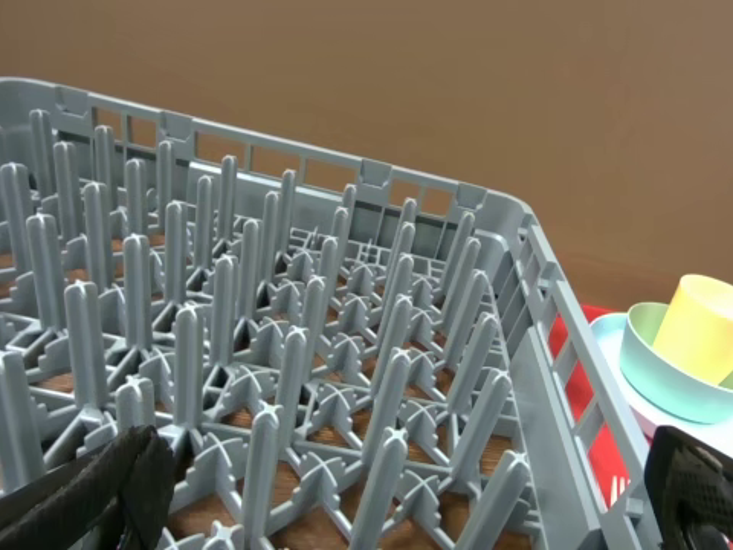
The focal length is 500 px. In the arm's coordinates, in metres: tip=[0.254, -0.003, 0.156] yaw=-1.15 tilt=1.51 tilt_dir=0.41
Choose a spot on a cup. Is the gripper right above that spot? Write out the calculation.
Cup: pixel (720, 321)
Spot straight below the gripper: below the picture
Error right in the picture: about 0.266 m
Error up in the picture: about 0.247 m
Picture right, in the arm's axes = (cos(yaw), sin(yaw)) = (cos(-1.15), sin(-1.15)) = (0.408, -0.913)
Picture up, in the arm's axes = (-sin(yaw), cos(yaw)) = (0.913, 0.408)
Move = error right * picture right + error up * picture up = 0.266 * (0.408, -0.913) + 0.247 * (0.913, 0.408) = (0.334, -0.142) m
Goal = tip + move = (0.254, -0.003) + (0.334, -0.142) = (0.588, -0.145) m
Distance to move = sqrt(0.334^2 + (-0.142)^2) = 0.363 m
Lined up (within 0.02 m)? 0.363 >= 0.02, so no
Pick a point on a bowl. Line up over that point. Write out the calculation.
Bowl: pixel (700, 402)
Spot straight below the gripper: below the picture
Error right in the picture: about 0.263 m
Error up in the picture: about 0.213 m
Picture right, in the arm's axes = (cos(yaw), sin(yaw)) = (cos(-1.15), sin(-1.15)) = (0.408, -0.913)
Picture up, in the arm's axes = (-sin(yaw), cos(yaw)) = (0.913, 0.408)
Move = error right * picture right + error up * picture up = 0.263 * (0.408, -0.913) + 0.213 * (0.913, 0.408) = (0.302, -0.153) m
Goal = tip + move = (0.254, -0.003) + (0.302, -0.153) = (0.556, -0.156) m
Distance to move = sqrt(0.302^2 + (-0.153)^2) = 0.339 m
Lined up already (within 0.02 m)? 0.339 >= 0.02, so no
